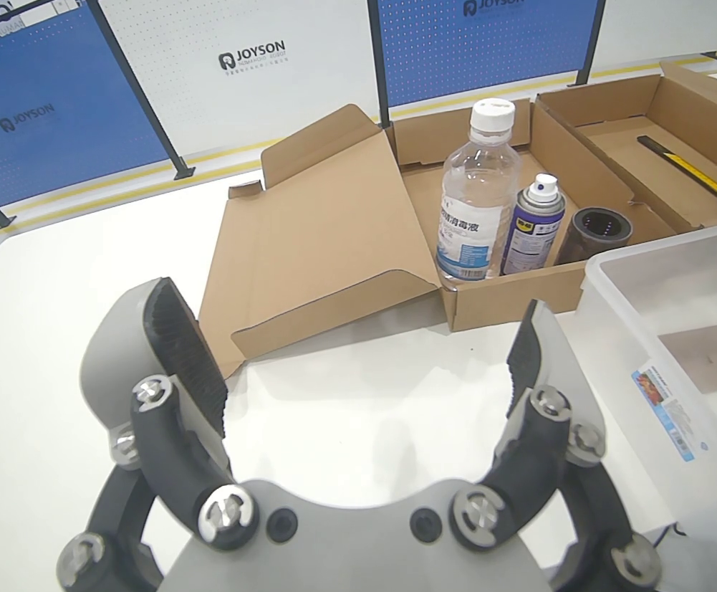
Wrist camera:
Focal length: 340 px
Pixel <394, 148> lies at roughly 500 millimeters from the camera.
Of pixel <625, 264> and pixel <658, 43>, the one sitting further away is pixel <658, 43>.
The camera depth at pixel <340, 225> is 399 millimeters.
A straight line from pixel <339, 56> to pixel <658, 43> would be 2249 millimeters long.
The additional distance from the camera to pixel <514, 36>, beyond pixel <58, 368>, is 1692 millimeters.
Seen from the camera, pixel <339, 56> lies at a depth of 2045 millimeters.
Pixel <340, 225> and pixel <514, 36> sit about 2518 millimeters from each other.
